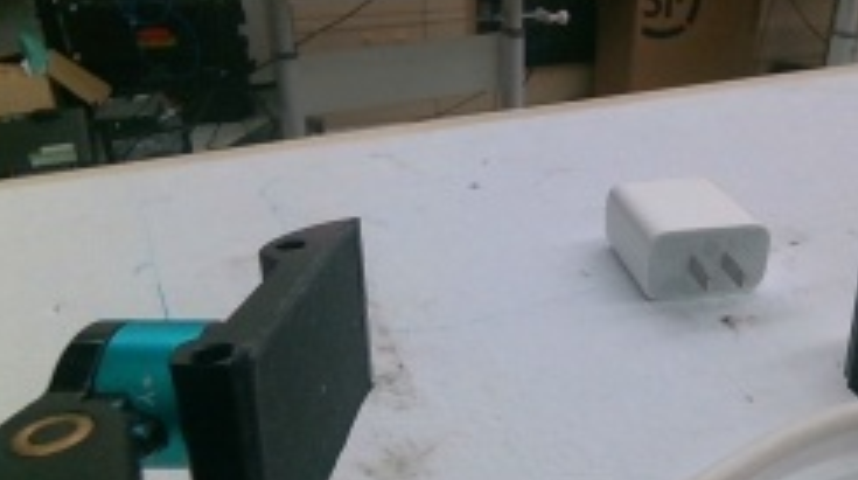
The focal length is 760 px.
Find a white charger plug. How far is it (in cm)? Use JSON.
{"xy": [688, 243], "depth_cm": 26.5}
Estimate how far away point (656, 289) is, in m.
0.271
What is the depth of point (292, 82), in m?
1.708
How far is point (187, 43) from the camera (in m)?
2.365
